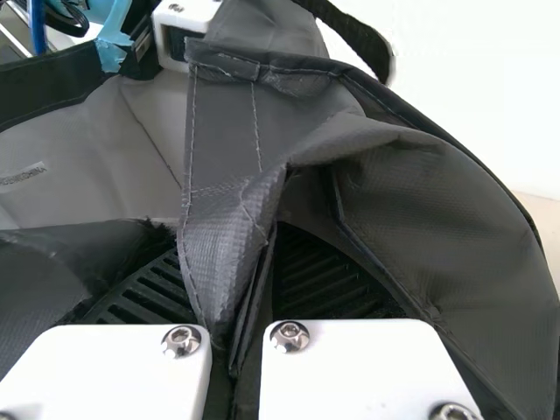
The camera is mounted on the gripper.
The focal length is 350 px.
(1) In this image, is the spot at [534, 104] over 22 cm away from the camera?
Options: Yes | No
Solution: Yes
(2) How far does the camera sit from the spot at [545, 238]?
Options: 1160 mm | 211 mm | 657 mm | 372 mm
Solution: 372 mm
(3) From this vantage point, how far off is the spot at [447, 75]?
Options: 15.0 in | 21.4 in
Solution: 15.0 in
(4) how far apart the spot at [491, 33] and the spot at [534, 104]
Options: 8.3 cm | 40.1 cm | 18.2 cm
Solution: 8.3 cm
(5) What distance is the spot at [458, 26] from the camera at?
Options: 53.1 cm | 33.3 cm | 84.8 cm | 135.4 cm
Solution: 33.3 cm
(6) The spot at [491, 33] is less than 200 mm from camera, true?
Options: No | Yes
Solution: No
